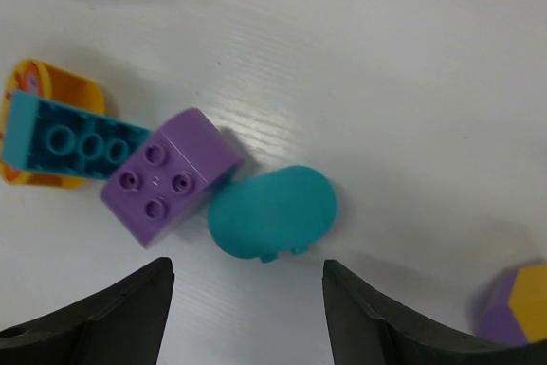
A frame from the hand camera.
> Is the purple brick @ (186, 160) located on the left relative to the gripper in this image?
yes
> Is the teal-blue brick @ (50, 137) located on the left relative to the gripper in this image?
yes
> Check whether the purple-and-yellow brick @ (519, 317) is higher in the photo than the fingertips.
no
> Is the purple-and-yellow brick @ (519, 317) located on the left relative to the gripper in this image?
no
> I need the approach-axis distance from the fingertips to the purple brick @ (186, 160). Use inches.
1.4 in
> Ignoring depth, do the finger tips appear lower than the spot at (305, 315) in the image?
no
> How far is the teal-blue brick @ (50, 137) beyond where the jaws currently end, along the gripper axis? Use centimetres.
4.9 cm
